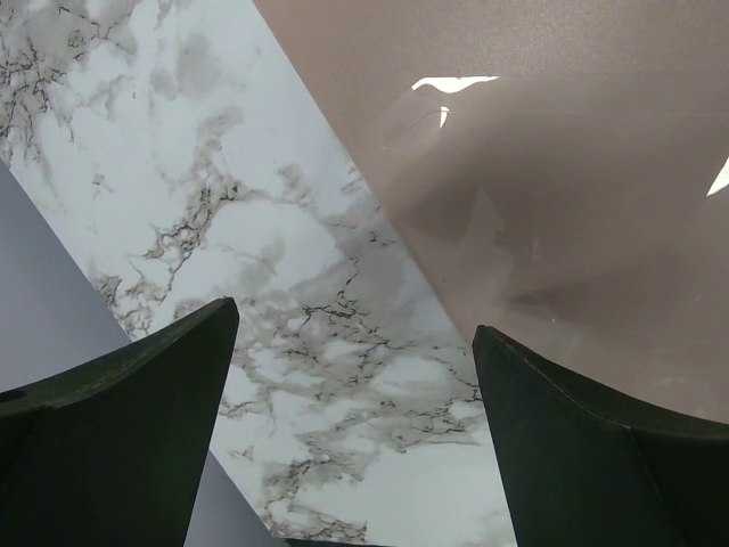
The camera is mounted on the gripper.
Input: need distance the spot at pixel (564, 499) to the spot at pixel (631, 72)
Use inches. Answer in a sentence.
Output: Going straight from the spot at pixel (564, 499) to the spot at pixel (631, 72) covers 4.2 inches.
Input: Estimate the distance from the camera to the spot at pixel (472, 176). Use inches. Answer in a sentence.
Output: The spot at pixel (472, 176) appears at a camera distance of 5.8 inches.
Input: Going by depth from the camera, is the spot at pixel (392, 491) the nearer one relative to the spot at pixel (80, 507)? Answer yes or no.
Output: No
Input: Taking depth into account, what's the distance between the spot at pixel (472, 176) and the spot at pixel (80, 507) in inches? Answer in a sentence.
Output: The distance from the spot at pixel (472, 176) to the spot at pixel (80, 507) is 5.2 inches.
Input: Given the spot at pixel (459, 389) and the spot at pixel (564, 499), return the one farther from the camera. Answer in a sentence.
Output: Comparing how far the spot at pixel (459, 389) and the spot at pixel (564, 499) are from the camera, the farther is the spot at pixel (459, 389).
